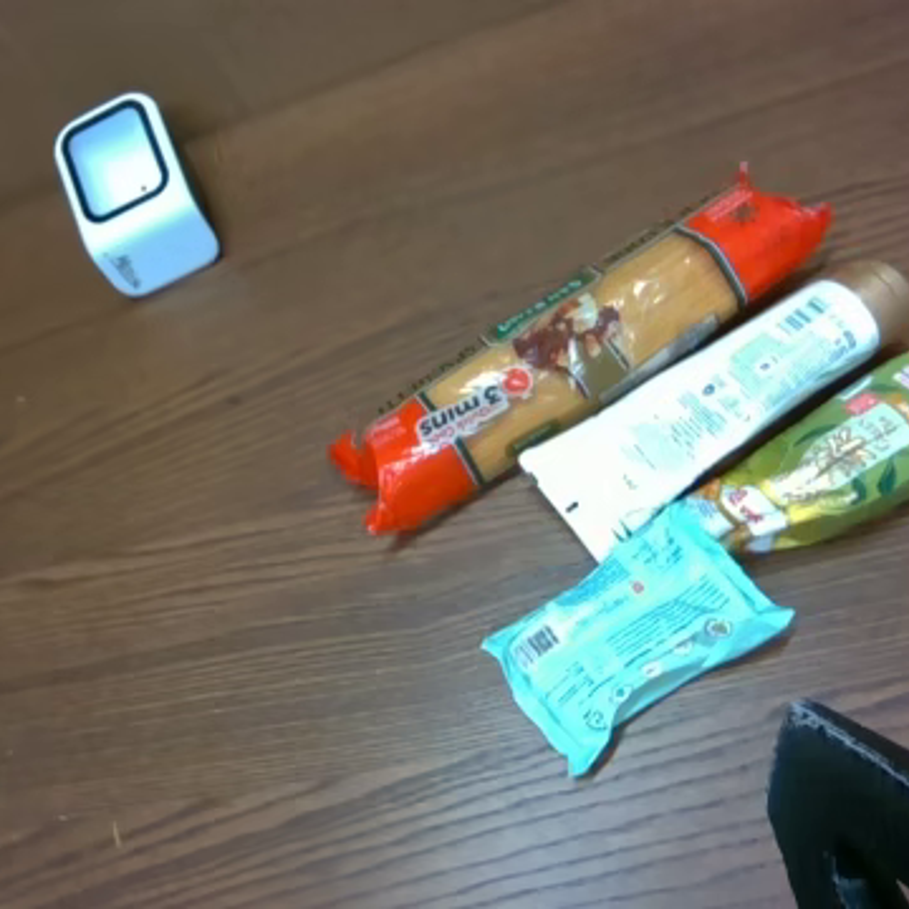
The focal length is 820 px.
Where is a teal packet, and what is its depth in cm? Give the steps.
Location: (665, 614)
Endpoints: (527, 712), (734, 563)
Size in the image = sqrt((734 - 527)^2 + (712 - 563)^2) = 255 px
True size: about 12.4 cm
Depth = focal length * true size / size in the image = 820 * 12.4 / 255 = 39.9 cm
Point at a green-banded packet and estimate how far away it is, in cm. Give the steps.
Location: (900, 430)
Endpoints: (808, 416), (876, 517)
Size in the image = sqrt((876 - 808)^2 + (517 - 416)^2) = 122 px
True size: about 5.7 cm
Depth = focal length * true size / size in the image = 820 * 5.7 / 122 = 38.3 cm
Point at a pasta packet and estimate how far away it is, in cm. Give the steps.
Location: (554, 364)
Endpoints: (372, 486), (795, 202)
Size in the image = sqrt((795 - 372)^2 + (486 - 202)^2) = 509 px
True size: about 28.5 cm
Depth = focal length * true size / size in the image = 820 * 28.5 / 509 = 45.9 cm
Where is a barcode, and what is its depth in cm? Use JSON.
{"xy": [536, 645], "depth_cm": 41.1}
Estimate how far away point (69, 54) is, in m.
0.65
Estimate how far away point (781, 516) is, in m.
0.38
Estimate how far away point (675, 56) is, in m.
0.58
